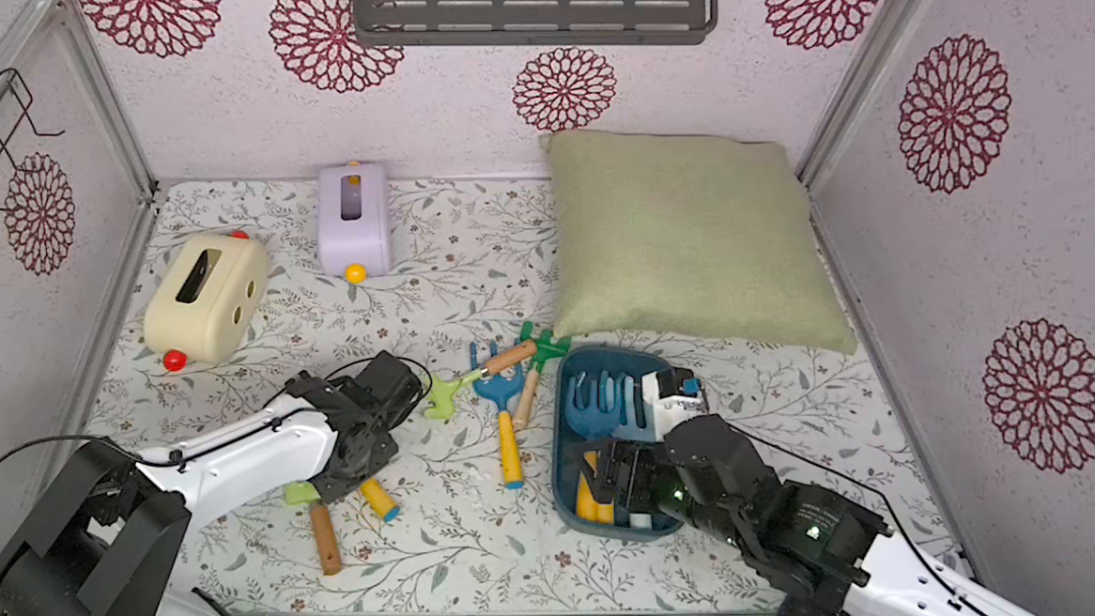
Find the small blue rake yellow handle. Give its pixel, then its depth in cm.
(503, 388), 98.2 cm
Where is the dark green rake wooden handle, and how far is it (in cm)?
(547, 347), 101.8 cm
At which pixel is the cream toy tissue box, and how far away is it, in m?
(206, 293), 0.965 m
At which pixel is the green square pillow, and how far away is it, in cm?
(673, 237), 99.6 cm
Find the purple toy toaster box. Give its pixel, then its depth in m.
(354, 230), 1.050 m
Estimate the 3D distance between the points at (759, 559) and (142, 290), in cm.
92.0
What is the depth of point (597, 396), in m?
0.955
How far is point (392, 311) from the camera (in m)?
1.071
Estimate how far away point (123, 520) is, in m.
0.484
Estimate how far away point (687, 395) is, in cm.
70.6
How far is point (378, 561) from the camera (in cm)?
84.1
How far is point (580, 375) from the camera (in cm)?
98.0
